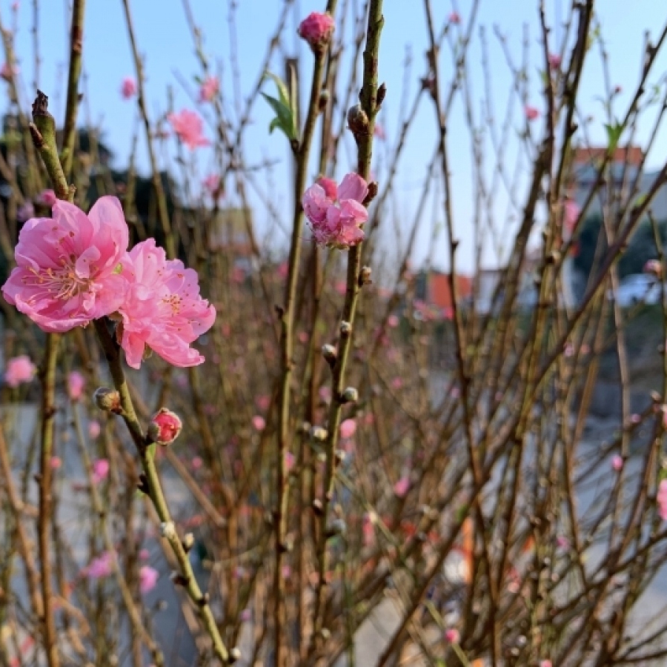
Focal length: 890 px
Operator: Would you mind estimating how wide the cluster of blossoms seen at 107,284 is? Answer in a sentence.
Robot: The cluster of blossoms seen at 107,284 measures 6.1cm across.
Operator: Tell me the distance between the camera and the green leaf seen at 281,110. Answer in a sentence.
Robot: The green leaf seen at 281,110 is at a depth of 35.1cm.
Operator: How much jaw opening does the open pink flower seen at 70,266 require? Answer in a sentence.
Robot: To grasp the open pink flower seen at 70,266, the gripper must open about 4.4cm.
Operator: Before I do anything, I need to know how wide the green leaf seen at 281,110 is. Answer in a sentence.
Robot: The estimated width of the green leaf seen at 281,110 is 0.8cm.
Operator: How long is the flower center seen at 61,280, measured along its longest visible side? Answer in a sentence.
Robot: Lengthwise, the flower center seen at 61,280 comes in at around 1.9cm.
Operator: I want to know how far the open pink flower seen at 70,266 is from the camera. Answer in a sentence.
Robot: From the lens, the open pink flower seen at 70,266 is about 26.7cm away.
